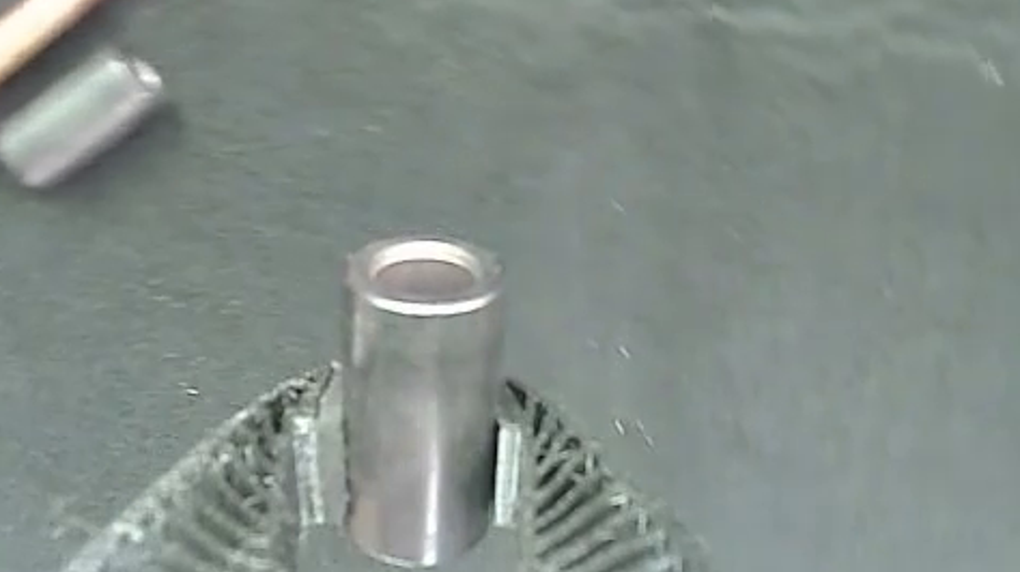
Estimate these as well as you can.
[INFO] the dark grey metal sleeve near (425, 394) actual length: 1.6 inches.
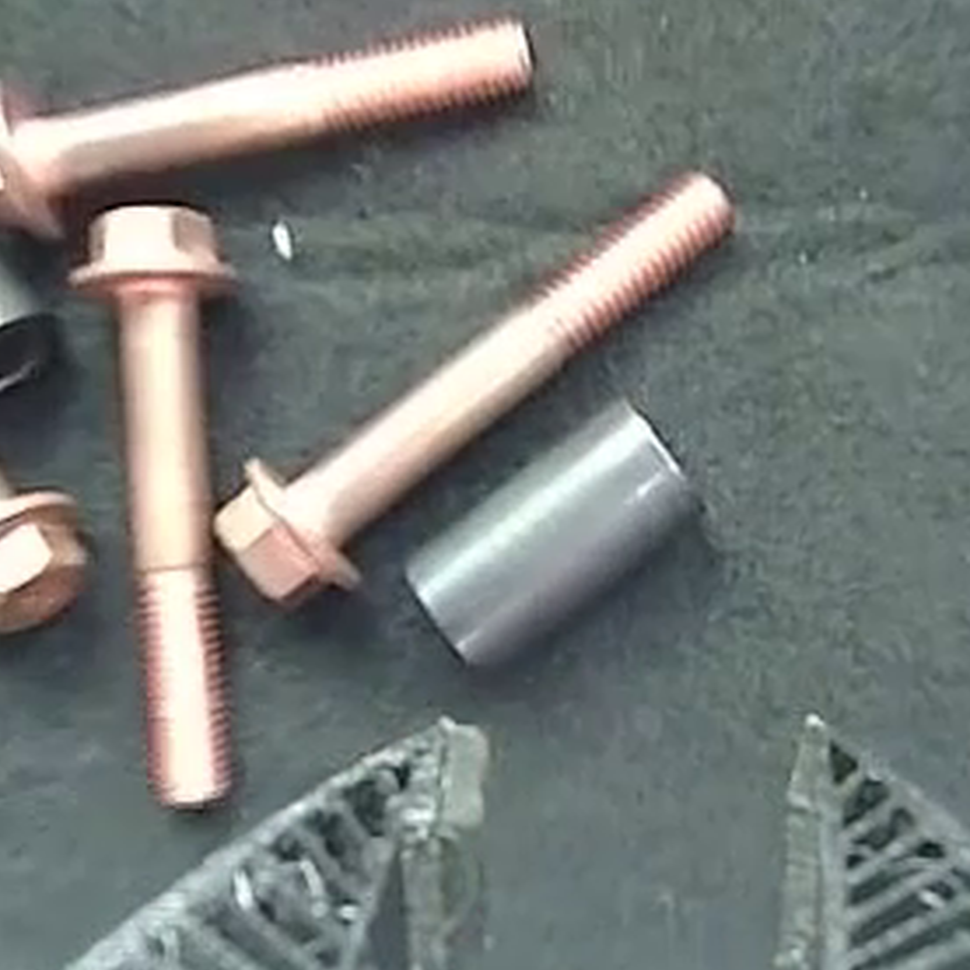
[INFO] the loose sleeve near (551, 534) actual length: 1.4 inches.
